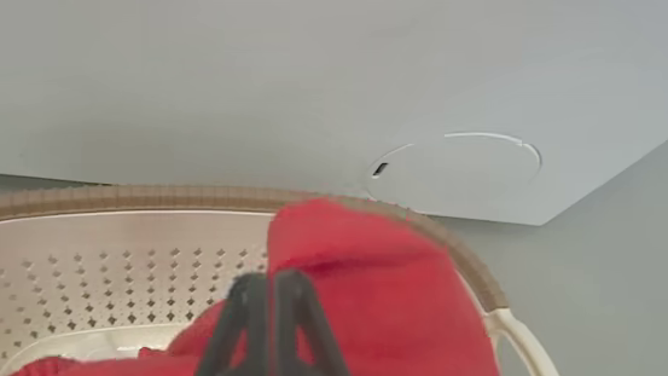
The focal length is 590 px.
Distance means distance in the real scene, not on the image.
Compute the norm of the vector from the point at x=132, y=167 to the point at x=517, y=9.
Answer: Approximately 24.5 centimetres.
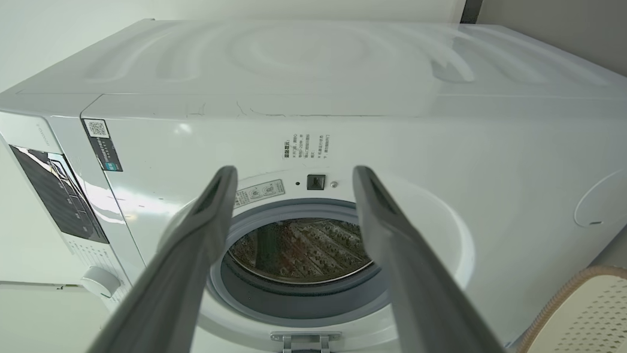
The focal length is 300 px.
Compute the norm of the vector from the point at x=332, y=112 to the point at x=588, y=74.
Answer: Approximately 43.2 centimetres.
